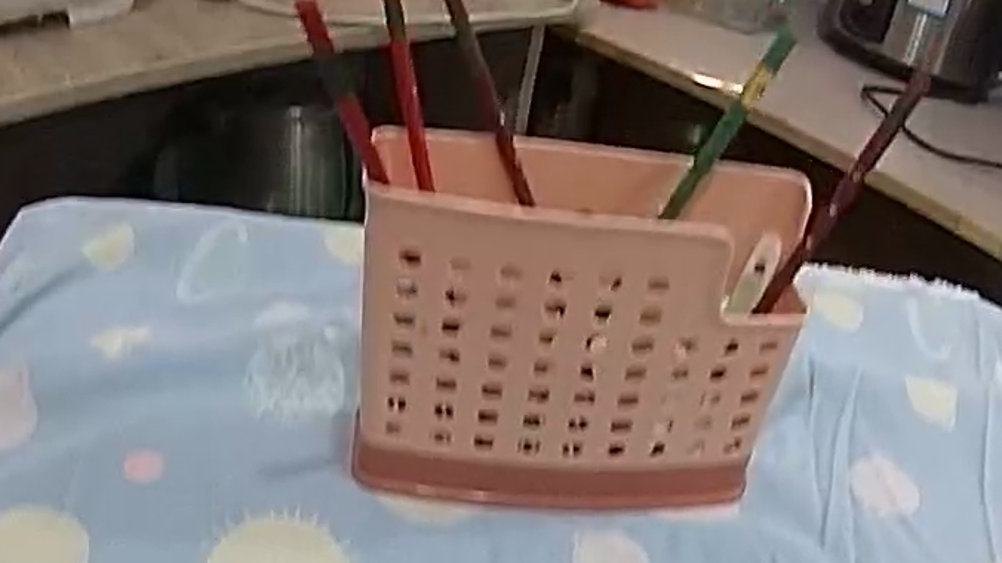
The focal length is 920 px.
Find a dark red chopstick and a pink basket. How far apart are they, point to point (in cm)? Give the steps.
Dark red chopstick: at (309, 11), depth ~ 26.5 cm
Pink basket: at (555, 359), depth ~ 36.3 cm
Offset in the image plane ~ 13.3 cm
Depth offset = 36.3 - 26.5 = 9.8 cm
Straight-line distance = sqrt(offset in the image plane**2 + depth offset**2) = sqrt(13.3**2 + 9.8**2) = 16.5 cm
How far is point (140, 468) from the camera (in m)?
0.380
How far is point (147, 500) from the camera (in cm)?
36.7
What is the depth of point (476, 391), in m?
0.373
